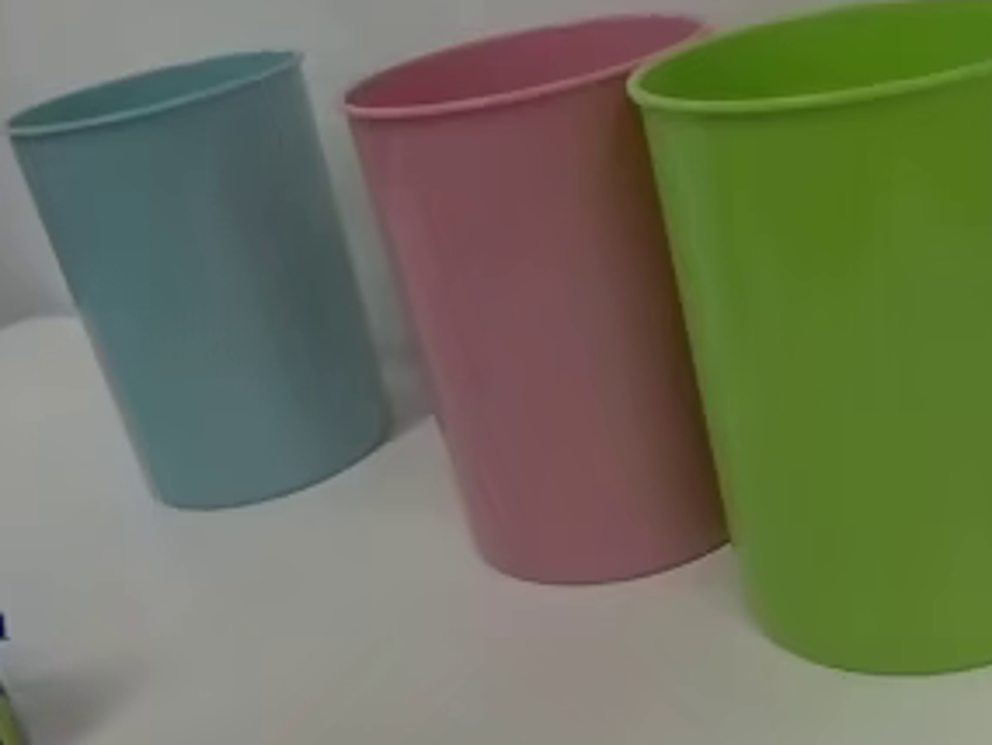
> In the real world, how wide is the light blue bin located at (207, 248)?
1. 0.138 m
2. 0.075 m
1. 0.138 m
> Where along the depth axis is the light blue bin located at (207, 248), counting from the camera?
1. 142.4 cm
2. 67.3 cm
2. 67.3 cm
